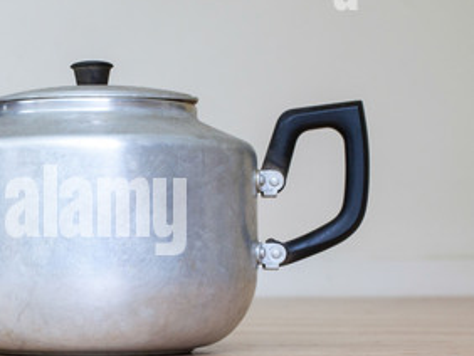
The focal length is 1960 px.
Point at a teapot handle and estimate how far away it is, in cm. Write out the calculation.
Location: (353, 177)
Edges: (296, 261), (335, 104)
Span in pixels = √((335 - 296)² + (261 - 104)²) = 162 px
True span ≈ 8.7 cm
Depth = focal length × true span / span in pixels = 1960 × 8.7 / 162 = 105.3 cm
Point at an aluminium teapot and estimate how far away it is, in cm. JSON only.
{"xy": [98, 217], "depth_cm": 98.1}
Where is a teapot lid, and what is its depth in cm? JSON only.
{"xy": [94, 88], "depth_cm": 102.4}
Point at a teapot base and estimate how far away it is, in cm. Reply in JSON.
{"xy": [91, 353], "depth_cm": 101.5}
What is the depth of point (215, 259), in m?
1.006
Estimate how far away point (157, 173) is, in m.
0.990
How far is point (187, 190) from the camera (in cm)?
99.8
